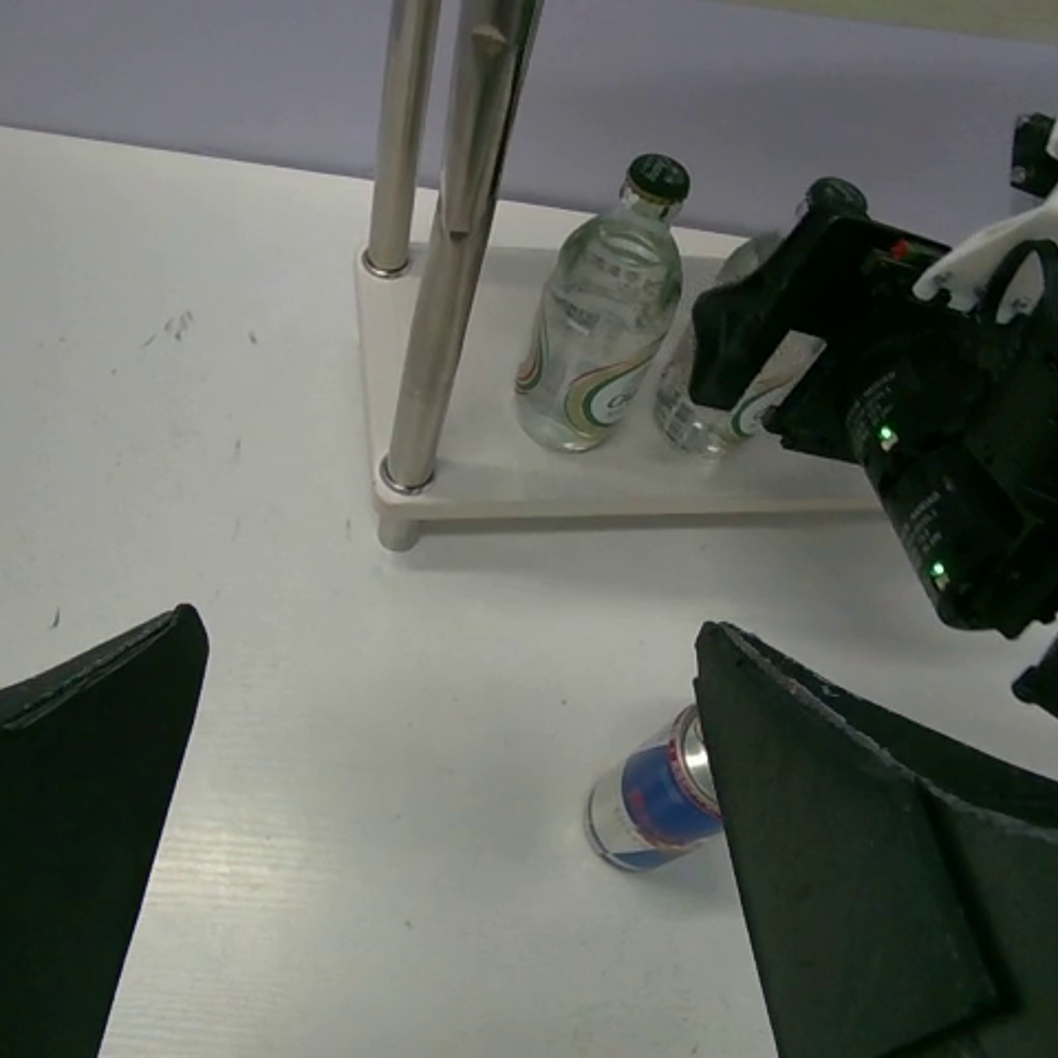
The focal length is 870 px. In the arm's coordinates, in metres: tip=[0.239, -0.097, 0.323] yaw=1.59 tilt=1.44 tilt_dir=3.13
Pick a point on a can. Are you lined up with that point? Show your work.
Can: pixel (653, 810)
Where the gripper would land if lowered vertically: (336, 907)
Error right in the image ≈ 0.127 m
Error up in the image ≈ 0.031 m
Image right, in the arm's axes = (cos(yaw), sin(yaw)) = (cos(1.59), sin(1.59)) = (-0.019, 1.000)
Image up, in the arm's axes = (-sin(yaw), cos(yaw)) = (-1.000, -0.019)
Move = error right × image right + error up × image up = 0.127 × (-0.019, 1.000) + 0.031 × (-1.000, -0.019) = (-0.033, 0.126) m
Goal = tip + move = (0.239, -0.097) + (-0.033, 0.126) = (0.206, 0.029) m
Length of the move = √((-0.033)² + 0.126²) = 0.130 m
Lined up (within 0.02 m)? 0.130 ≥ 0.02, so no
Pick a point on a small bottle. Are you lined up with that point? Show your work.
Small bottle: pixel (605, 318)
Where the gripper would land if lowered vertically: (336, 907)
Error right in the image ≈ 0.090 m
Error up in the image ≈ 0.233 m
Image right, in the arm's axes = (cos(yaw), sin(yaw)) = (cos(1.59), sin(1.59)) = (-0.019, 1.000)
Image up, in the arm's axes = (-sin(yaw), cos(yaw)) = (-1.000, -0.019)
Move = error right × image right + error up × image up = 0.090 × (-0.019, 1.000) + 0.233 × (-1.000, -0.019) = (-0.235, 0.086) m
Goal = tip + move = (0.239, -0.097) + (-0.235, 0.086) = (0.004, -0.011) m
Length of the move = √((-0.235)² + 0.086²) = 0.250 m
Lined up (within 0.02 m)? 0.250 ≥ 0.02, so no
